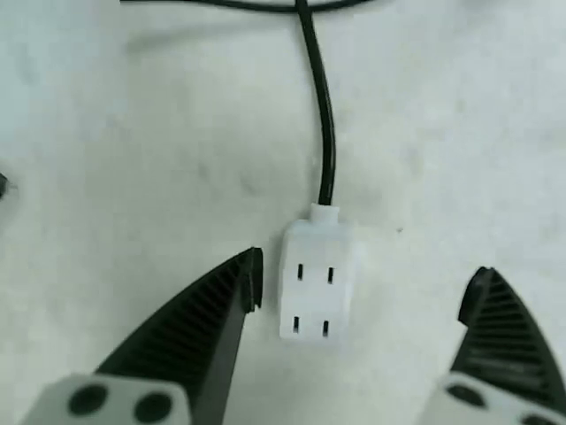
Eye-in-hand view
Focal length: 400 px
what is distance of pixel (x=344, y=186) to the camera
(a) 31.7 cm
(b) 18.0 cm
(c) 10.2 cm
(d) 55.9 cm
(b)
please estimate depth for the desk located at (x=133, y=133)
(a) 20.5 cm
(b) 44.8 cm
(a)
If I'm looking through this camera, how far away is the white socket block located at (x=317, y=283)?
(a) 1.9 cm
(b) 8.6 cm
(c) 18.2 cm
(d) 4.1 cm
(c)
